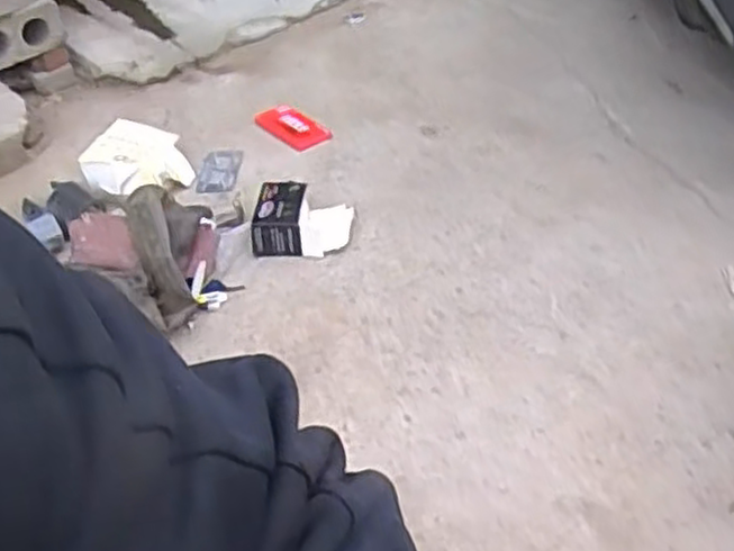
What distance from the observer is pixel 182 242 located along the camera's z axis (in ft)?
4.37

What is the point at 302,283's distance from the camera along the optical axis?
1.38m

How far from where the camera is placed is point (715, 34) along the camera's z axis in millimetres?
1676

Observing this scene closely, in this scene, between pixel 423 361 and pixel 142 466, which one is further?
pixel 423 361

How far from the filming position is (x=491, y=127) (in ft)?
5.42

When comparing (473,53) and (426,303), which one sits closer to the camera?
(426,303)

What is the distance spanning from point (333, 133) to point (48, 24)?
0.79 meters

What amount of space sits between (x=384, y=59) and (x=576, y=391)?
987 millimetres

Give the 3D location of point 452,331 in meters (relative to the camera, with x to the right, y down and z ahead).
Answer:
(0.123, 0.081, 1.258)

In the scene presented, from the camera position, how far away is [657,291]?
131.4cm

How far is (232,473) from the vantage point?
24.2cm

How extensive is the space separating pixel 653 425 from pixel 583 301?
23.3 centimetres

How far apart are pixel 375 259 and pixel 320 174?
0.29 metres

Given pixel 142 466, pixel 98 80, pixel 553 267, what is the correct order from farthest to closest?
pixel 98 80
pixel 553 267
pixel 142 466

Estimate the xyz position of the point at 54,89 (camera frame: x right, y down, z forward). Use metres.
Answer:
(-0.753, -0.447, 1.920)

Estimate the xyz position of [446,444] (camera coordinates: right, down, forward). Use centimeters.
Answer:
(10.0, 21.7, 110.8)

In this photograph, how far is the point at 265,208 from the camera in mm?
1393

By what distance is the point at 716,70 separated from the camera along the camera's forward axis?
1.70 m

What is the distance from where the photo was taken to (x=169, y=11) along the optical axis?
2.08 metres

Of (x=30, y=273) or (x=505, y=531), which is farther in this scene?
(x=505, y=531)

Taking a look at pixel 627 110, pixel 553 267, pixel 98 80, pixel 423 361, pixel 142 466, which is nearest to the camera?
pixel 142 466

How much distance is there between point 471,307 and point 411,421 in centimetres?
23.4

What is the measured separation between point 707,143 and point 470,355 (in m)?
0.73
